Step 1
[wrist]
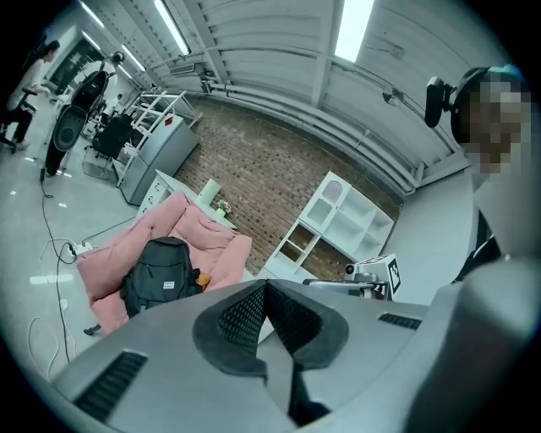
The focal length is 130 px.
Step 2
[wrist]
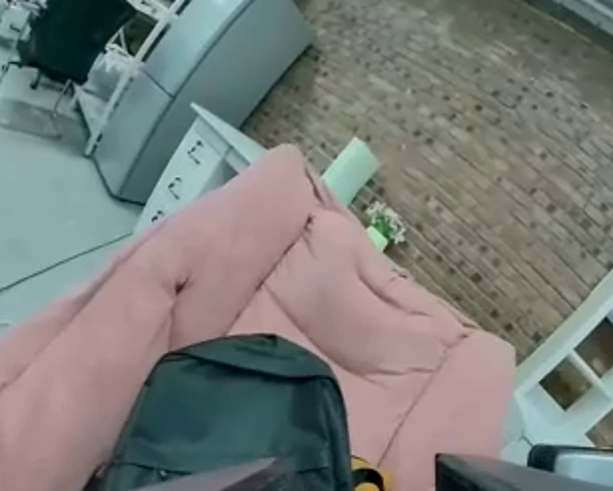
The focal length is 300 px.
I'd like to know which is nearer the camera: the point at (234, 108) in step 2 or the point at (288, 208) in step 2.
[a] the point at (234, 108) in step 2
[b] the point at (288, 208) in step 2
b

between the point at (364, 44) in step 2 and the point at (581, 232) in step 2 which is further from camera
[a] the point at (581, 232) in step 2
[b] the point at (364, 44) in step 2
b

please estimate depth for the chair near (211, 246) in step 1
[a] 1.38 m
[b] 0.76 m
b

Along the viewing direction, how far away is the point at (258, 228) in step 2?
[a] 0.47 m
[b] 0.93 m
a

